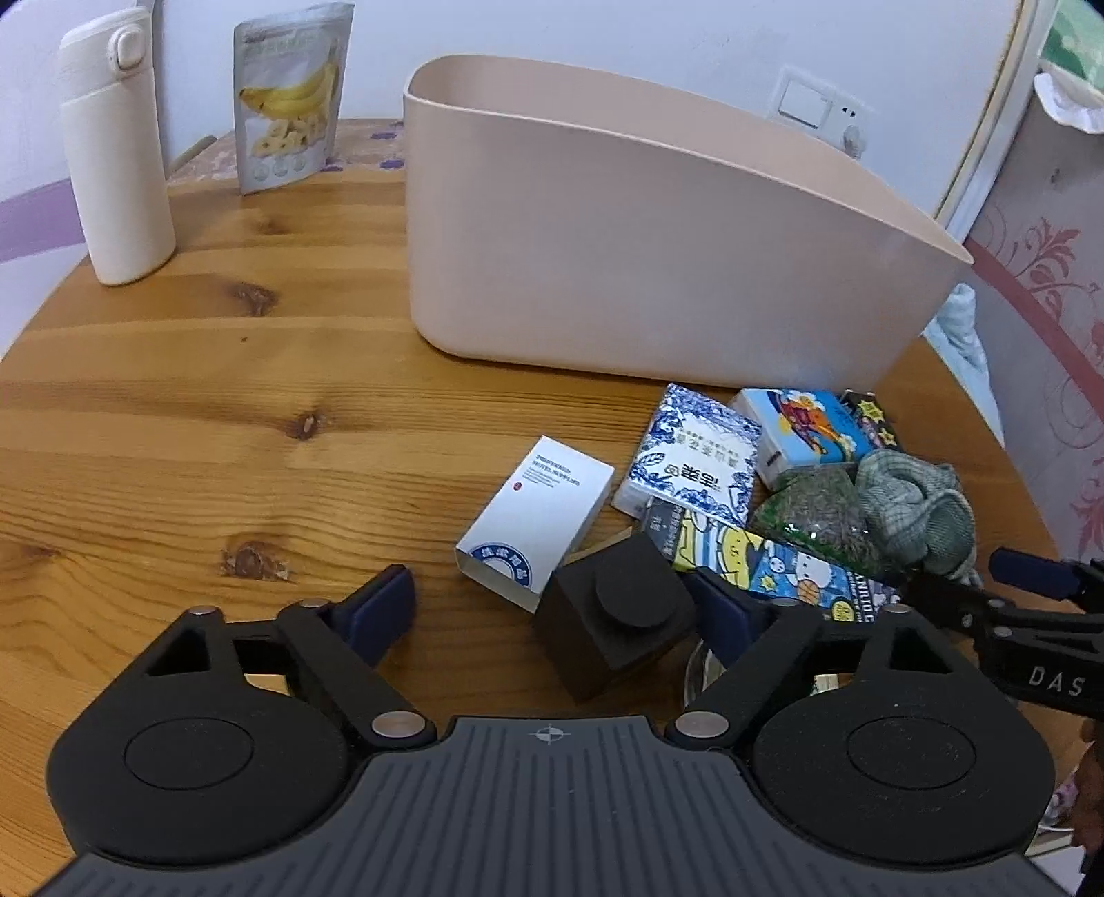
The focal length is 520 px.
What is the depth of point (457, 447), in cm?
20.4
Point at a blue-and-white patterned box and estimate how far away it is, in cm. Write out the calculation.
Location: (695, 456)
Endpoints: (641, 442), (750, 496)
Apparent span = sqrt((750 - 641)^2 + (496 - 442)^2) = 122 px
True span: about 4.7 cm
Depth = focal length * true span / apparent span = 520 * 4.7 / 122 = 20.0 cm
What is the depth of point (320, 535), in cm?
16.7
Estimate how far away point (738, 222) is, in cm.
16.9
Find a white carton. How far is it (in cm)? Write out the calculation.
Location: (542, 512)
Endpoints: (497, 493), (577, 546)
Apparent span = sqrt((577 - 497)^2 + (546 - 493)^2) = 96 px
True span: about 3.3 cm
Depth = focal length * true span / apparent span = 520 * 3.3 / 96 = 17.9 cm
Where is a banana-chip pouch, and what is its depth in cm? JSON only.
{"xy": [289, 57], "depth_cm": 26.8}
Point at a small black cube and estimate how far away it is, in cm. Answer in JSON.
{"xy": [611, 611], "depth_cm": 12.4}
